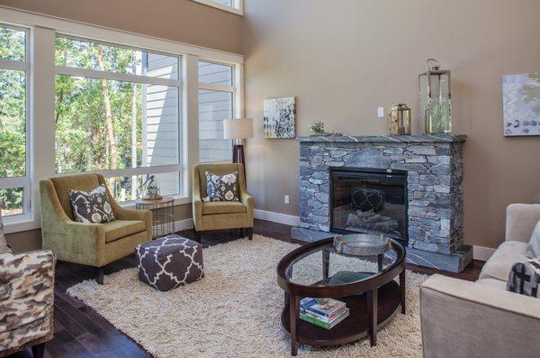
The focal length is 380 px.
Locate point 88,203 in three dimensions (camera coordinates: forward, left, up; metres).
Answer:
(3.78, 1.80, -0.24)

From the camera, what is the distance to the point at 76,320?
2.75m

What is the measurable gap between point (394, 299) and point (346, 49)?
331 centimetres

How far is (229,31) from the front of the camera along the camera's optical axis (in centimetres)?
599

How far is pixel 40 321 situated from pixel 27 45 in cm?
315

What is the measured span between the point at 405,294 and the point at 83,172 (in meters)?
3.74

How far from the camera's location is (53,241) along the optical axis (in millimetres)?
3654

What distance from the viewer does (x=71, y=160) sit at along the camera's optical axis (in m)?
4.43

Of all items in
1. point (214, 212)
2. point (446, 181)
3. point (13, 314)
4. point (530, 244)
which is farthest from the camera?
point (214, 212)

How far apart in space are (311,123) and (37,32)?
3.39m

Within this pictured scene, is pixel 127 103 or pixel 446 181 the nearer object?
pixel 446 181

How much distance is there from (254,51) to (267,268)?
368 centimetres

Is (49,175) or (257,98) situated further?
(257,98)

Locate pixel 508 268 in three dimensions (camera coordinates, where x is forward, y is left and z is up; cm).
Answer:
(227, -142, -53)

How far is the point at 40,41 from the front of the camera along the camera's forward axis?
4.02 meters

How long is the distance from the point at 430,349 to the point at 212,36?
5343 mm

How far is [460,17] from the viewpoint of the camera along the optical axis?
3930mm

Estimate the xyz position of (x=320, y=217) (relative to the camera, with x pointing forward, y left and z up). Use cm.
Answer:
(480, -64, -49)

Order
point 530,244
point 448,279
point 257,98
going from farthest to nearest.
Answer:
1. point 257,98
2. point 530,244
3. point 448,279

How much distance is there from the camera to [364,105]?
471 centimetres

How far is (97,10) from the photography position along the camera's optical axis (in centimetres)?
448

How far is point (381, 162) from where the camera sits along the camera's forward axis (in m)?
4.23

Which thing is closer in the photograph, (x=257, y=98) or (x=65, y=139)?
(x=65, y=139)
